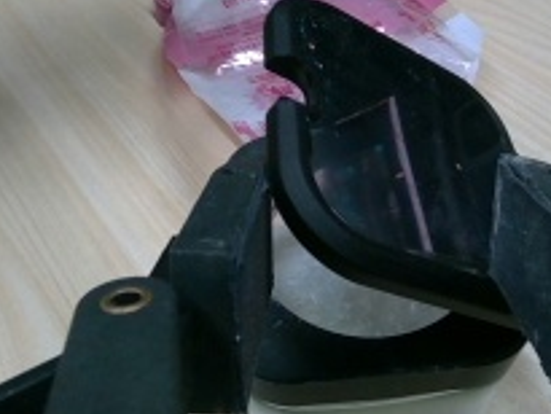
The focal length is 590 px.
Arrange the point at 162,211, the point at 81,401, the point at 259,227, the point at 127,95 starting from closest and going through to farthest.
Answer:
the point at 81,401
the point at 259,227
the point at 162,211
the point at 127,95

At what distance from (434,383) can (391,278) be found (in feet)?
0.174

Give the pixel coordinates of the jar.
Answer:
(372,412)

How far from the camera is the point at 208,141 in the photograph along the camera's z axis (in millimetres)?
281

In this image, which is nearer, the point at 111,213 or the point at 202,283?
the point at 202,283

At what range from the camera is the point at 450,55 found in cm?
27.1

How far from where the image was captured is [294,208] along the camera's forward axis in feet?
0.315

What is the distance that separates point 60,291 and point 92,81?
125 millimetres

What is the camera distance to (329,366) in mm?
130

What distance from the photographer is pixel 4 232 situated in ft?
0.831

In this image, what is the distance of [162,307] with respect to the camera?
0.068 m

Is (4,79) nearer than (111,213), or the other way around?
(111,213)

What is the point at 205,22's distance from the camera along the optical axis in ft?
1.000

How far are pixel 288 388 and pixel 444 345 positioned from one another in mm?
38

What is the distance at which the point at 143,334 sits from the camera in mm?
64

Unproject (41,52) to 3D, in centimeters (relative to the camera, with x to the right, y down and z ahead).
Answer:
(-12.8, -8.6, 33.0)

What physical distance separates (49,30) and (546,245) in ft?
1.083

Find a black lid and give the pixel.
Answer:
(385,157)

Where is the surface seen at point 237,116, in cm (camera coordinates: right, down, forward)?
(-1.6, -4.1, 26.2)
